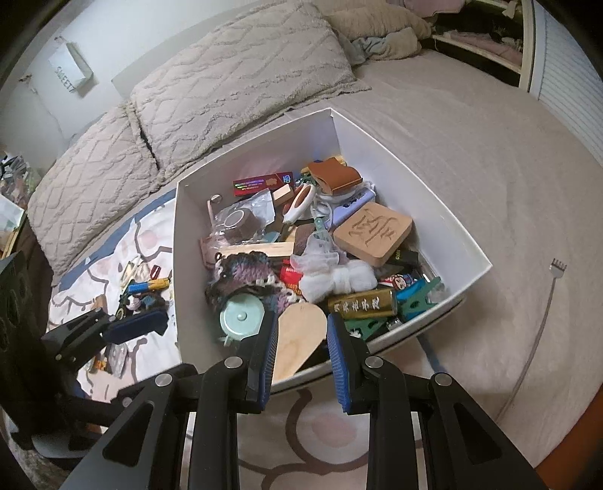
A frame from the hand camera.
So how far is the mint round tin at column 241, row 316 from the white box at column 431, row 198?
8.3 inches

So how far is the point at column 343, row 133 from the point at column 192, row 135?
18.2 inches

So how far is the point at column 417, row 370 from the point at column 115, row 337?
10.9 inches

